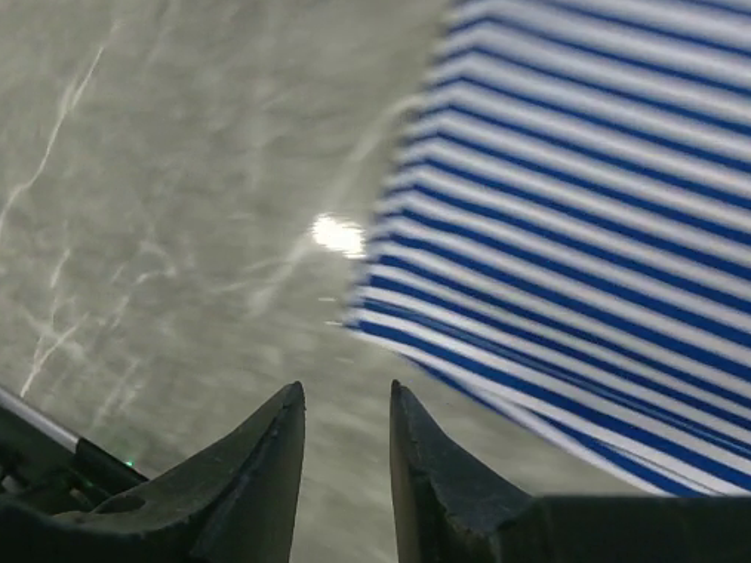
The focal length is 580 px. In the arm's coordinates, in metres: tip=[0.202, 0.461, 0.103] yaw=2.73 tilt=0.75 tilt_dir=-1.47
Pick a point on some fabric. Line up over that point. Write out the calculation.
Fabric: pixel (599, 239)
Spot straight below the gripper: (447, 328)
Error right in the picture ≈ 0.052 m
Error up in the picture ≈ 0.037 m
Picture right, in the arm's axes = (cos(yaw), sin(yaw)) = (cos(2.73), sin(2.73)) = (-0.916, 0.400)
Picture up, in the arm's axes = (-sin(yaw), cos(yaw)) = (-0.400, -0.916)
Move = error right · picture right + error up · picture up = 0.052 · (-0.916, 0.400) + 0.037 · (-0.400, -0.916) = (-0.062, -0.013) m
New position = tip + move = (0.202, 0.461) + (-0.062, -0.013) = (0.140, 0.448) m
Distance to move = √((-0.062)² + (-0.013)²) = 0.063 m
Lined up before moving (within 0.02 m)? 0.063 ≥ 0.02, so no
